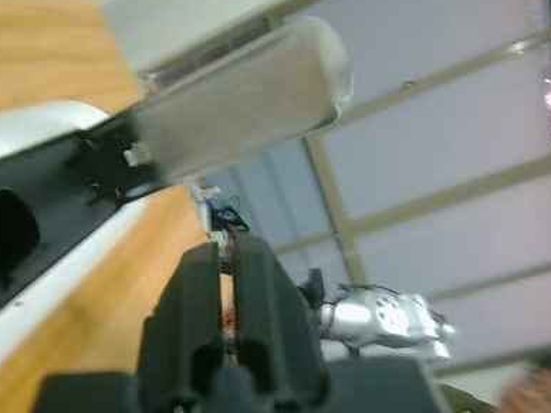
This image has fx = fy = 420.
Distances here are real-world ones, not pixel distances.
Question: Kindly provide the distance between point <415, 146> and point <102, 328>.
Answer: roughly 214 centimeters

Question: How far does point <161, 283> sit from point <293, 256>?
Answer: Around 187 centimeters.

Question: distance from point <77, 74> to point <486, 121>?
Answer: They're about 213 centimeters apart.

